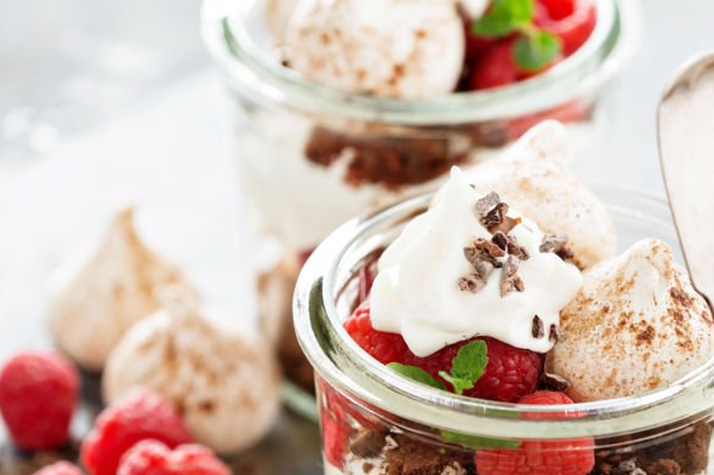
(1) Distance, the green mint sprig at (x=460, y=368) to the jar rim at (x=508, y=416)?
Solution: 1.5 centimetres.
(2) What does the whipped cream swirl measure across?
Solution: 3.4 centimetres.
(3) Compute the depth of the whipped cream swirl in camera coordinates.
Solution: 39.1 centimetres.
(4) What's the depth to the jar rim at (x=508, y=416)?
Solution: 37.9 centimetres.
